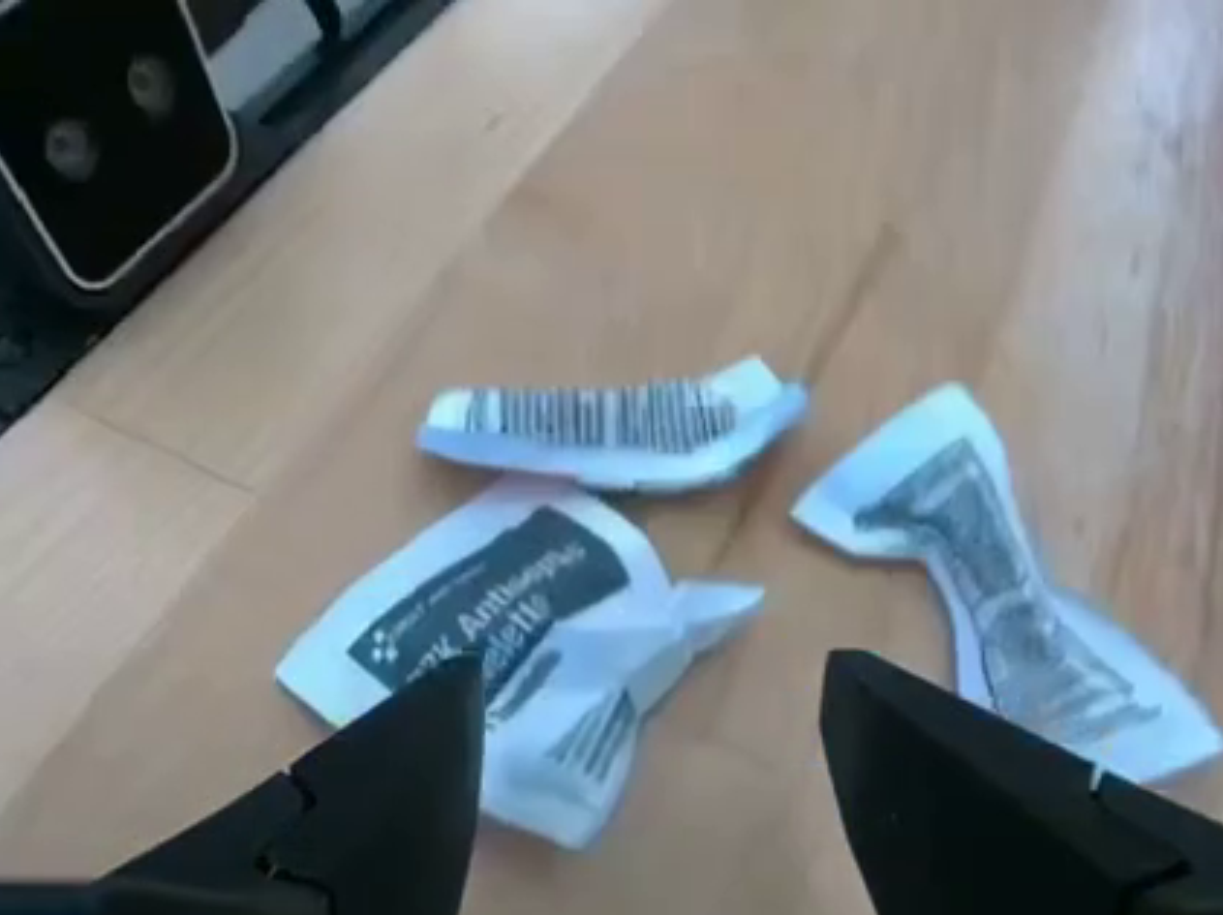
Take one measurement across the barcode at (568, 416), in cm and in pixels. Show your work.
True span ≈ 4.2 cm
Edge pixels: (466, 416), (736, 416)
Span in the image = 736 - 466 = 270 px
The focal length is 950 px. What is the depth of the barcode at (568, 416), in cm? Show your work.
Depth = focal length · true span / span in the image = 950 · 4.2 / 270 = 14.8 cm
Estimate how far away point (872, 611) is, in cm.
13.7
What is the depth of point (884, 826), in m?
0.089
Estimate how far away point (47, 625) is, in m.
0.134
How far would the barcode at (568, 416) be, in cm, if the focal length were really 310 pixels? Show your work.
Depth = focal length · true span / span in the image = 310 · 4.2 / 270 = 4.8 cm
